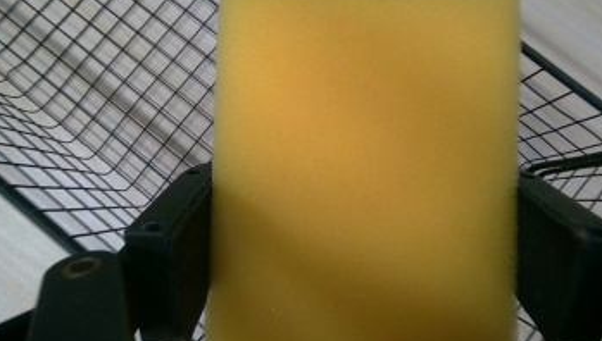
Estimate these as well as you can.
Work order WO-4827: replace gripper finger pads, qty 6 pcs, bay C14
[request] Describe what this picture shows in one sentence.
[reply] A yellow foam sponge-like block sits between two black gripper fingers, with a dark wire mesh basket on a pale surface behind it.
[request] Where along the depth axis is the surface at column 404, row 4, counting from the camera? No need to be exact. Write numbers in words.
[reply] three inches
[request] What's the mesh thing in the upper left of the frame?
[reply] a dark wire basket
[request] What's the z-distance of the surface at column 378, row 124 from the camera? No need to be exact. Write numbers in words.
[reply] three inches
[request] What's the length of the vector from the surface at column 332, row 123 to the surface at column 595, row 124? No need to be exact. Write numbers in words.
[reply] eight inches
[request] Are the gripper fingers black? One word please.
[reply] Yes
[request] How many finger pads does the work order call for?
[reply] 6 pcs
